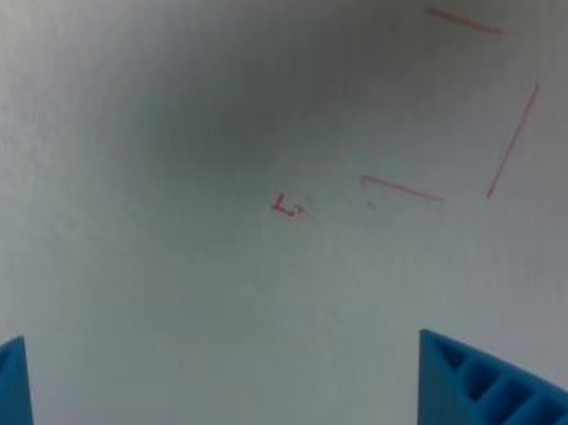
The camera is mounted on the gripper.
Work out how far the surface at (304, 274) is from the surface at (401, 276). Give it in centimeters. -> ~3.8 cm
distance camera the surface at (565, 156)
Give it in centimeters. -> ~37.9 cm
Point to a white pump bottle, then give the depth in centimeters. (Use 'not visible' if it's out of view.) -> not visible
